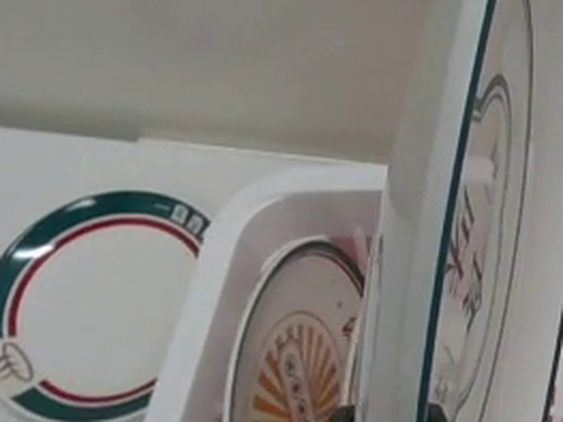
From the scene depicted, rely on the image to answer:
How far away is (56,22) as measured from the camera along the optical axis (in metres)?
0.61

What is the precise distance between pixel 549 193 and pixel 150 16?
0.41 m

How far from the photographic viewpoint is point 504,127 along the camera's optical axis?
0.572 feet

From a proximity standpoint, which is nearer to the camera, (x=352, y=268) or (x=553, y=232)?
(x=553, y=232)

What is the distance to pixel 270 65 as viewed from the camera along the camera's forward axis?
582 mm

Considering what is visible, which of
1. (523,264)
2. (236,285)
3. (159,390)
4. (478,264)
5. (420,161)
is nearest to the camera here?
(420,161)

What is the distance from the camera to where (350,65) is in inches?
22.01

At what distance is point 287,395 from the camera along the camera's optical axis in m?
0.41

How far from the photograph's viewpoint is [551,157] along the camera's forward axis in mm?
205

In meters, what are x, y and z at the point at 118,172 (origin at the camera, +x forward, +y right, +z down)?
(0.669, -0.119, -0.027)

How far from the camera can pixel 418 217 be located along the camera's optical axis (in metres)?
0.10

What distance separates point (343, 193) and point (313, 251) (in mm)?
37

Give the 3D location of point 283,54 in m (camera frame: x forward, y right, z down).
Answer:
(0.570, 0.003, -0.100)

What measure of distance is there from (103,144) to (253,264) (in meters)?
0.28

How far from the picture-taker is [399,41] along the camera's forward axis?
52.9cm

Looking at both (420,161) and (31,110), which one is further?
(31,110)

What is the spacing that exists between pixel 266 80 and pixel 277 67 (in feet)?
0.06

